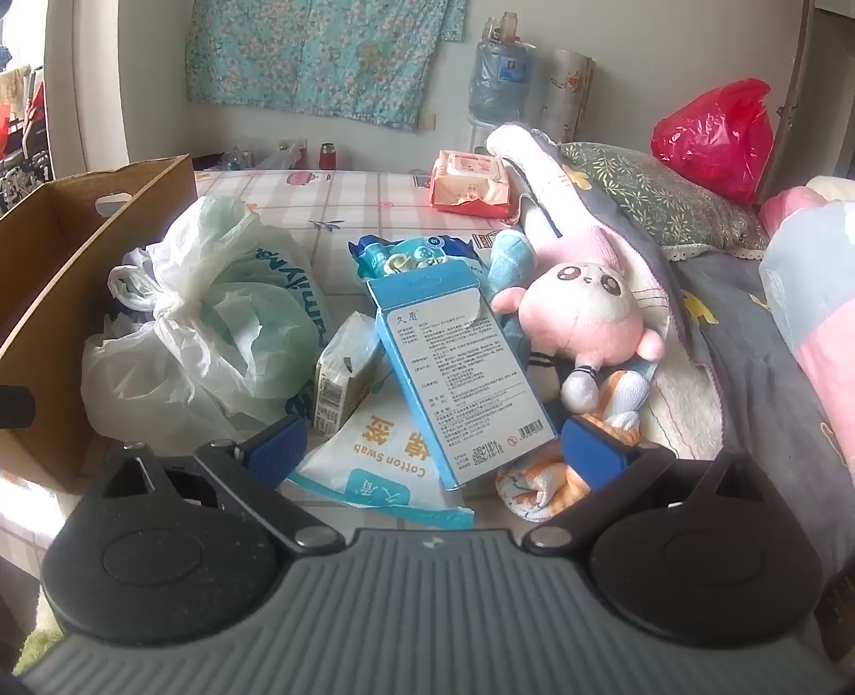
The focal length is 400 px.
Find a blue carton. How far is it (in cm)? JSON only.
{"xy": [455, 369], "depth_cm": 22.7}
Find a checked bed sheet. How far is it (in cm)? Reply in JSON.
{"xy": [348, 198], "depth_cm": 58.0}
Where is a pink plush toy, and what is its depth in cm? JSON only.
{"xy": [588, 316], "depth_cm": 26.7}
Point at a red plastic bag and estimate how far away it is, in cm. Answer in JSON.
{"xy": [716, 134], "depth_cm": 52.7}
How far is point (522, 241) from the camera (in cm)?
35.7
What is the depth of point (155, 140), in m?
1.375
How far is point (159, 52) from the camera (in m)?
1.165
